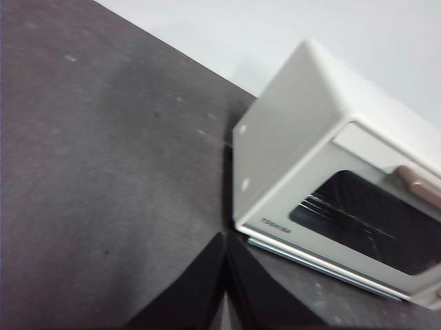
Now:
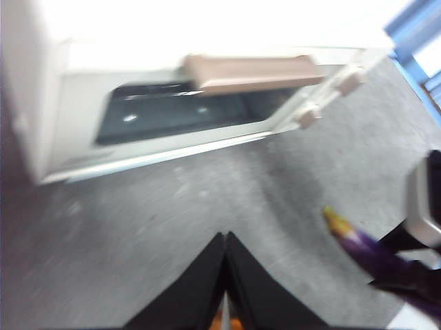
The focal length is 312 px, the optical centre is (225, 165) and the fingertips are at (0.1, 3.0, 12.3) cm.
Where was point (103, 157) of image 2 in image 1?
[282, 231]
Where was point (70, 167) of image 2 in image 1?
[258, 228]
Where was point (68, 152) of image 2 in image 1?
[270, 212]
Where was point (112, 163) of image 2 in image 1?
[281, 244]
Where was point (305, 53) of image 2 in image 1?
out of view
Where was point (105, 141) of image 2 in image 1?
[294, 218]
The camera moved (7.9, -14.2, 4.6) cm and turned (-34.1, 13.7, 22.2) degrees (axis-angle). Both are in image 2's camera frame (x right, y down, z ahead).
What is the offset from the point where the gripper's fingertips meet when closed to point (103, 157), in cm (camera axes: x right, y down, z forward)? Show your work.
Match in image 1: (282, 231)
Lens distortion: small
With the camera's turn undone = (282, 231) rotated by (34.1, -13.7, -22.2) degrees = (191, 29)
Shift in y = 29 - 157 = -128 px
Pixels from centre = 29 - 165 = -136 px
Depth = (focal length · move down - pixels from centre · move ahead) / shift = (312 · (-14.2) - (-136) · 4.6) / (-128) = (-4430.4 - (-625.6)) / (-128) = -3804.8 / (-128) = 29.7 cm
Right of the camera = (x - centre x) · depth / focal length = (103 - 225) · 29.7 / 312 = -11.6 cm
Down from the camera = (y - centre y) · depth / focal length = (157 - 165) · 29.7 / 312 = -0.8 cm
From the fingertips = (right, down, depth) - fingertips = (-11.6, -0.8, 29.7) - (0.1, 3.0, 12.3) = (-11.7, -3.8, 17.4) cm
Is that point where the fingertips would close? no
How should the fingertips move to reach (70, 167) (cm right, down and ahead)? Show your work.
Match in image 1: (258, 228)
Lens distortion: small
With the camera's turn undone = (258, 228) rotated by (34.1, -13.7, -22.2) degrees = (167, 35)
Shift in y = 35 - 167 = -132 px
Pixels from centre = 35 - 165 = -130 px
Depth = (focal length · move down - pixels from centre · move ahead) / shift = (312 · (-14.2) - (-130) · 4.6) / (-132) = (-4430.4 - (-598)) / (-132) = -3832.4 / (-132) = 29.0 cm
Right of the camera = (x - centre x) · depth / focal length = (70 - 225) · 29.0 / 312 = -14.4 cm
Down from the camera = (y - centre y) · depth / focal length = (167 - 165) · 29.0 / 312 = 0.2 cm
From the fingertips = (right, down, depth) - fingertips = (-14.4, 0.2, 29.0) - (0.1, 3.0, 12.3) = (-14.5, -2.8, 16.7) cm
Is that point where the fingertips would close? no
